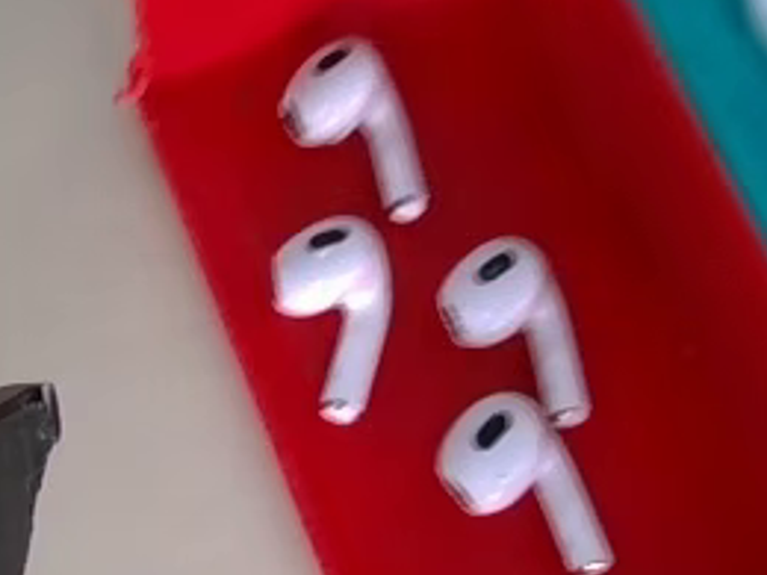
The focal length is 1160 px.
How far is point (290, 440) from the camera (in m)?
0.220
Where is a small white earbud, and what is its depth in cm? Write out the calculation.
Position in the image: (331, 269)
Edges: (309, 228), (373, 381)
Size in the image = √((373 − 309)² + (381 − 228)²) = 166 px
True size ≈ 3.2 cm
Depth = focal length × true size / size in the image = 1160 × 3.2 / 166 = 22.4 cm
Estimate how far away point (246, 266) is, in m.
0.230
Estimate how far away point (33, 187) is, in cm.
23.2
